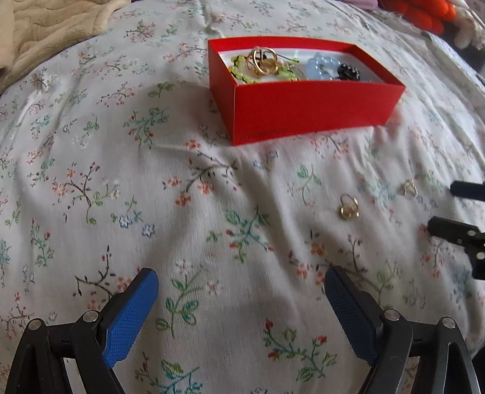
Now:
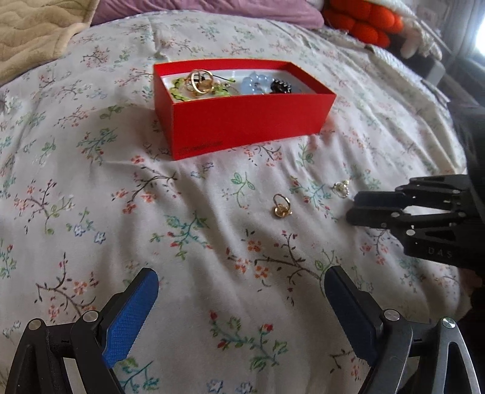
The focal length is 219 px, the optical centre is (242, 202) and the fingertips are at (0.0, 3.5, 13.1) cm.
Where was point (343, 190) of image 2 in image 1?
[411, 192]
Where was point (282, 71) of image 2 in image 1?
[347, 54]
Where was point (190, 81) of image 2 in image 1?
[251, 59]
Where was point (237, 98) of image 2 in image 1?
[305, 82]
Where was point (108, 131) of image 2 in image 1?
[158, 110]
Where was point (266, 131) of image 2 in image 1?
[333, 120]
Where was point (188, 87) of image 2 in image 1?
[250, 65]
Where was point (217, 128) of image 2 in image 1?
[283, 114]
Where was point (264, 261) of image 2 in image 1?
[325, 267]
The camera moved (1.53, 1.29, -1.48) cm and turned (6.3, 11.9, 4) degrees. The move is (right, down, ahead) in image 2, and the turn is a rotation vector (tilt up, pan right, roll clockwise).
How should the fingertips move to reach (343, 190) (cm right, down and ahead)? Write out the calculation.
Same point in image 1: (411, 192)
Lens distortion: too large to triangulate
Depth: about 20.7 cm
Right of the camera: about 10.3 cm
Down from the camera: about -1.2 cm
From the fingertips = (right, down, depth) - fingertips = (10.3, -1.2, 20.7) - (0.0, 3.5, 13.1) = (10.3, -4.7, 7.6) cm
If I closed now, would that point be between the fingertips? no
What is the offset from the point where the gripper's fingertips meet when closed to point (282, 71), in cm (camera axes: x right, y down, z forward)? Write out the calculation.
Same point in image 1: (347, 54)
Lens distortion: too large to triangulate
Depth: about 25.1 cm
Right of the camera: about 5.3 cm
Down from the camera: about -17.5 cm
From the fingertips = (right, down, depth) - fingertips = (5.3, -17.5, 25.1) - (0.0, 3.5, 13.1) = (5.3, -21.0, 12.0) cm
If I closed now, would that point be between the fingertips? no
